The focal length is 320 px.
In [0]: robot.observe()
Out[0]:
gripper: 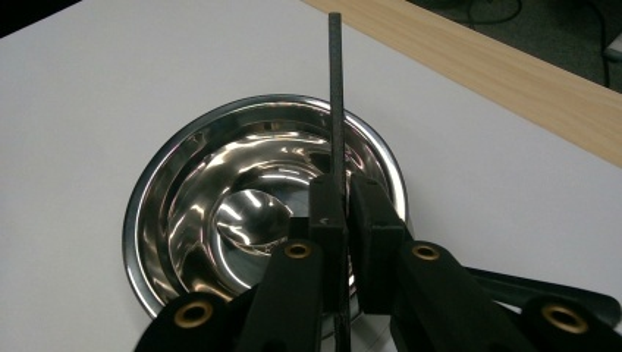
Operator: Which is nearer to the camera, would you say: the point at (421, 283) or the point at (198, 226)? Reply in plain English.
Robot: Measured from the camera, the closer of the point at (421, 283) and the point at (198, 226) is the point at (421, 283).
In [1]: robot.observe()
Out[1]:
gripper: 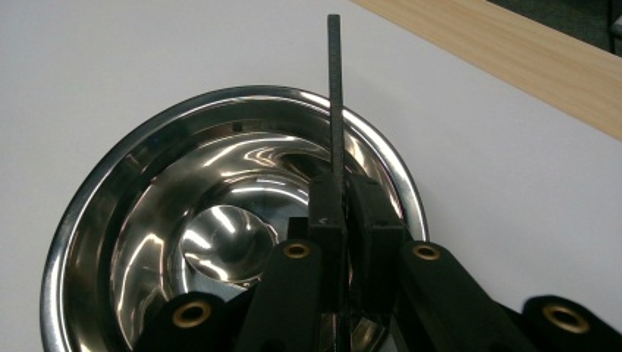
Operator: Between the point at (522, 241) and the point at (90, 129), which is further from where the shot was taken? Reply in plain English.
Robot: Given the point at (90, 129) and the point at (522, 241), the farther one from the lens is the point at (90, 129).
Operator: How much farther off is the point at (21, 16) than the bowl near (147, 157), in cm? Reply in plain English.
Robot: The front-to-back separation from the bowl near (147, 157) back to the point at (21, 16) is 13.4 centimeters.
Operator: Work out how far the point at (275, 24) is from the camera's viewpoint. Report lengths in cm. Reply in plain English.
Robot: The distance between the lens and the point at (275, 24) is 24.7 centimeters.
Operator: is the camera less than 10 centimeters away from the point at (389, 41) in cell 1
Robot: No
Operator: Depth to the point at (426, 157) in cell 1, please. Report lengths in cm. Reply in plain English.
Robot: From the look of it, the point at (426, 157) in cell 1 is 18.4 centimeters from the camera.
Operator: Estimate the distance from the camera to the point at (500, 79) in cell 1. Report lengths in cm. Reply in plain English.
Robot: The point at (500, 79) in cell 1 has a depth from the camera of 20.7 centimeters.
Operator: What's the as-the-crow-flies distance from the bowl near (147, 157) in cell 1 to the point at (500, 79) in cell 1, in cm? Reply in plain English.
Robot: The distance separating the bowl near (147, 157) in cell 1 and the point at (500, 79) in cell 1 is roughly 21.5 centimeters.
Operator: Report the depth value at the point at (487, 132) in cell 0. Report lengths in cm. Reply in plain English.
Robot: The image puts the point at (487, 132) in cell 0 at a depth of 22.9 centimeters.
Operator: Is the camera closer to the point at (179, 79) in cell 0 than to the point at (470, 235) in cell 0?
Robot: No
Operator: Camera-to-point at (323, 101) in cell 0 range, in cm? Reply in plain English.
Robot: The point at (323, 101) in cell 0 lies at roughly 18.8 centimeters from the camera.
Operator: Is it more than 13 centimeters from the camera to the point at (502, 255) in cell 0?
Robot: Yes
